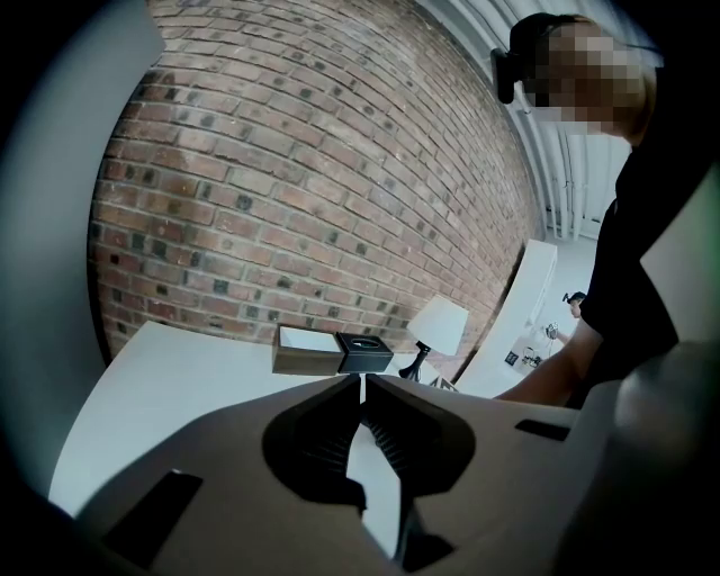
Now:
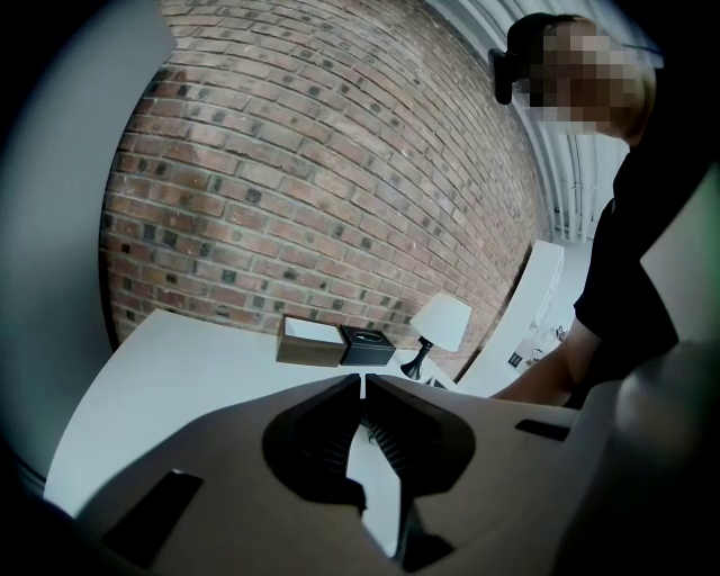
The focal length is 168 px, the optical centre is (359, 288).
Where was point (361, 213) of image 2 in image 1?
[356, 218]
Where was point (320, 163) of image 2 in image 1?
[312, 168]
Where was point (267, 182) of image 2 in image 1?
[258, 188]
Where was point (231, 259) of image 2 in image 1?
[222, 268]
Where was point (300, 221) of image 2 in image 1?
[293, 227]
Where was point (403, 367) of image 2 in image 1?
[401, 372]
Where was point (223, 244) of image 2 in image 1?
[213, 253]
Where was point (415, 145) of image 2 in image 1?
[409, 148]
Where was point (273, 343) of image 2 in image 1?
[269, 353]
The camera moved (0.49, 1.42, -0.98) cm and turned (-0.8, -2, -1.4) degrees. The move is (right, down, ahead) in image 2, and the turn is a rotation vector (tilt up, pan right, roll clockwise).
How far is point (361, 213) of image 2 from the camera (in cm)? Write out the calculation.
Match in image 1: (356, 218)
Lens distortion: small
Without the rotation = (356, 218) rotated by (0.8, 2, 1.4) degrees = (364, 215)
Shift in x = 364 − 361 = 3 px, too small to triangulate
Depth ≈ 51.5 cm
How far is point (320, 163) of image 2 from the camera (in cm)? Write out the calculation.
Match in image 1: (312, 168)
Lens distortion: too large to triangulate
Depth ≈ 41.0 cm
